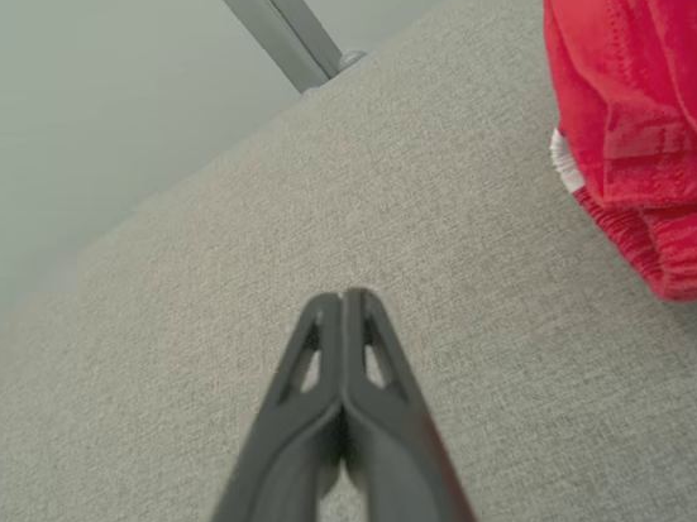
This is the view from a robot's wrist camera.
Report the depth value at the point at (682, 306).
17.4 centimeters.
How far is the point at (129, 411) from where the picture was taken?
29.7 centimeters.
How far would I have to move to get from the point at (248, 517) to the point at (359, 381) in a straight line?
2.4 centimeters.
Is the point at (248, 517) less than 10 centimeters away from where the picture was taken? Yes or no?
Yes.
